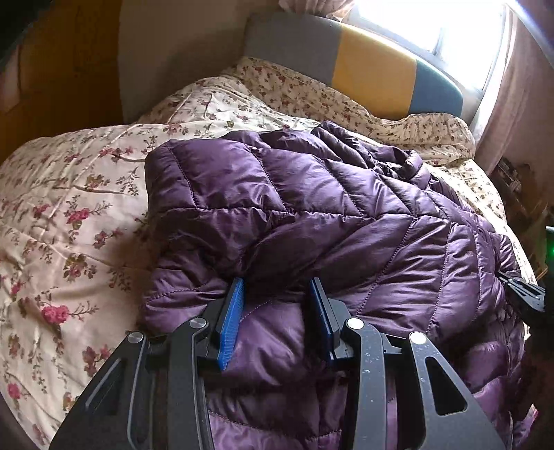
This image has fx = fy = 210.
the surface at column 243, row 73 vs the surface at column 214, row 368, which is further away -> the surface at column 243, row 73
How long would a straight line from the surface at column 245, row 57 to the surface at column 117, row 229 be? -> 0.840 metres
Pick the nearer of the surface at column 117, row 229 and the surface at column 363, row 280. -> the surface at column 363, row 280
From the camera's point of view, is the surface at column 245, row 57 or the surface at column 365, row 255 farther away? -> the surface at column 245, row 57
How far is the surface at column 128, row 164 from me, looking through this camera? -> 0.195 metres
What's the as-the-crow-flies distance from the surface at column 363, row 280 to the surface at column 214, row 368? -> 0.097 metres
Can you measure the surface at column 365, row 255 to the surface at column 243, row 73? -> 0.839 metres
